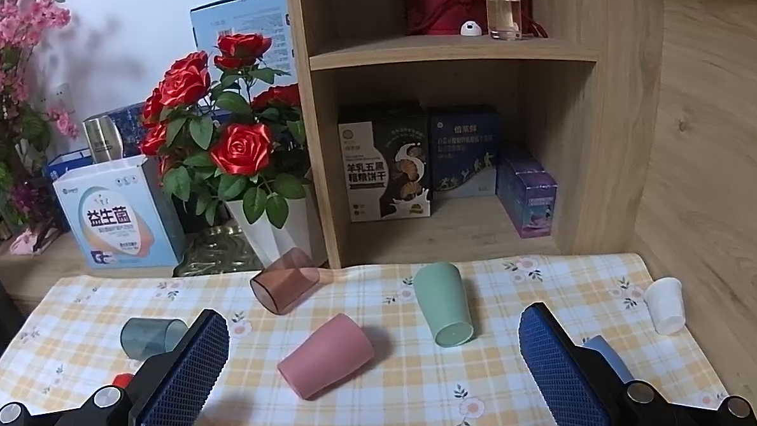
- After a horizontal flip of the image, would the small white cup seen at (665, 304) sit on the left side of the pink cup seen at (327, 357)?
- Yes
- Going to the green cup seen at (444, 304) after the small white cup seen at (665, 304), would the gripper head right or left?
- Left
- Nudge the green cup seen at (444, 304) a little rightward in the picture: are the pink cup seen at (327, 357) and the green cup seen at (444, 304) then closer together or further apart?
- Further apart
